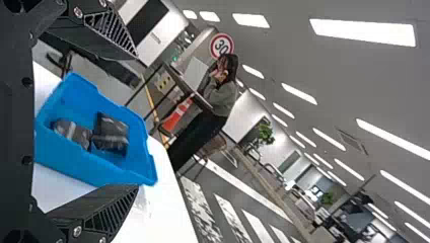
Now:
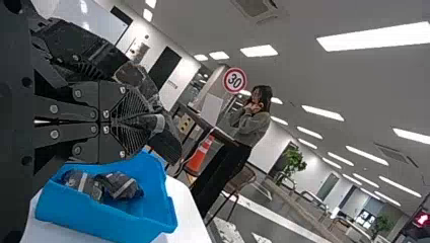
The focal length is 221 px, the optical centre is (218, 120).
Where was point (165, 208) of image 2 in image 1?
[147, 164]
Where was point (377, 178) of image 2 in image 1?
[333, 160]
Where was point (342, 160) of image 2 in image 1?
[307, 140]
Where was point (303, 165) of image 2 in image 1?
[271, 140]
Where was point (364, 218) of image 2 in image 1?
[313, 192]
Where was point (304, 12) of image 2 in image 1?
out of view
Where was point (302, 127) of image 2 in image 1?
[278, 104]
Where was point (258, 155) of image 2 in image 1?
[231, 125]
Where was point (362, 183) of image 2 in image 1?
[319, 163]
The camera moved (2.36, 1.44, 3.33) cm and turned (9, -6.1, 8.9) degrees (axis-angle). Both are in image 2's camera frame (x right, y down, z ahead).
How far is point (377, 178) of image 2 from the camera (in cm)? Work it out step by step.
Same point in image 1: (333, 160)
Lens distortion: small
Corrected for the turn = (333, 160) rotated by (-9, 6.1, -8.9) degrees = (378, 179)
Parallax in x = 378 - 377 = 1 px, too small to triangulate
Estimated depth ~ 620.4 cm
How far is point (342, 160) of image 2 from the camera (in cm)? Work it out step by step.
Same point in image 1: (307, 140)
Lens distortion: small
Corrected for the turn = (307, 140) rotated by (-9, 6.1, -8.9) degrees = (343, 160)
Parallax in x = 343 - 342 = 1 px, too small to triangulate
Estimated depth ~ 672.2 cm
